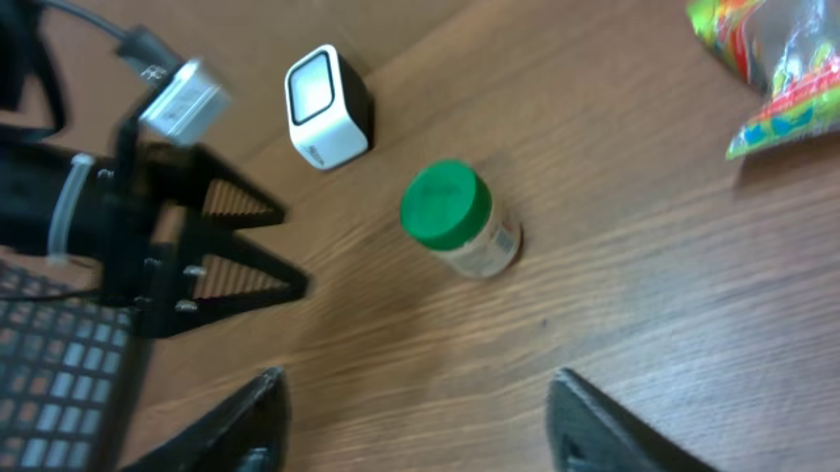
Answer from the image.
**Is the snack bag at 775,37 still farther away than 16 centimeters along the line the tool tip is pointing?**
yes

**left/right distance from the fingertips to the snack bag at 775,37
(Unit: cm) Leave out the unit. Count right as positive.**
+20.8

